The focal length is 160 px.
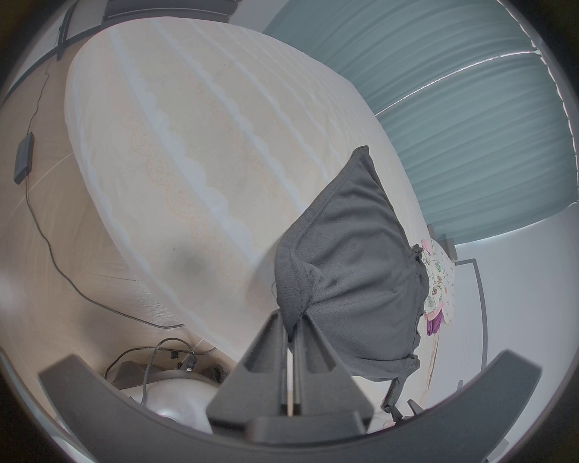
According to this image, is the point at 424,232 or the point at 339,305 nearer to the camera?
the point at 339,305

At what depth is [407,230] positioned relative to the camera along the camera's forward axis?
18.53 inches

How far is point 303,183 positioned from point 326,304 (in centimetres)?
13.2

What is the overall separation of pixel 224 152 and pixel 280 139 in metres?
0.08

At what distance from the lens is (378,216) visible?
26.6cm

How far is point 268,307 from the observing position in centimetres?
11.6

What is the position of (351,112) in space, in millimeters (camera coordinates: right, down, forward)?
(213, -405, 431)

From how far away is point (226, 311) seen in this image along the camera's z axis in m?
0.10

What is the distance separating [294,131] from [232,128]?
0.310 ft

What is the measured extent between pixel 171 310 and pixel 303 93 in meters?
0.39

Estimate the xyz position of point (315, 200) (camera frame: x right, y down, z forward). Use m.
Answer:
(0.031, -0.036, 0.177)

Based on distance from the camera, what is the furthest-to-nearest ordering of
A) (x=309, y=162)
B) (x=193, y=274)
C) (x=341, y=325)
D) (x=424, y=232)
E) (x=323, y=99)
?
(x=424, y=232), (x=323, y=99), (x=309, y=162), (x=341, y=325), (x=193, y=274)

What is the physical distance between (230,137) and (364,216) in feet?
0.70

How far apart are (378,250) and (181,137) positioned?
0.951ft

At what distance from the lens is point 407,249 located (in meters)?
0.38

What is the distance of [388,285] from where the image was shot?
23.8cm

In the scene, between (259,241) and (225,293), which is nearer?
(225,293)

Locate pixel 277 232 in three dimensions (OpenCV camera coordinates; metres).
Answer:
(-0.010, 0.001, 0.137)

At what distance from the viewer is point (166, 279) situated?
8.7 cm

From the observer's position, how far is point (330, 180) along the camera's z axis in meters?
0.21

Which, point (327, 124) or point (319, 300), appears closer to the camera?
point (319, 300)

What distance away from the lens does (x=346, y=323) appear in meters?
0.16

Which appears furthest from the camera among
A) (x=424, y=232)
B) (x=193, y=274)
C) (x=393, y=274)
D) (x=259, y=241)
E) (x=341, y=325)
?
(x=424, y=232)
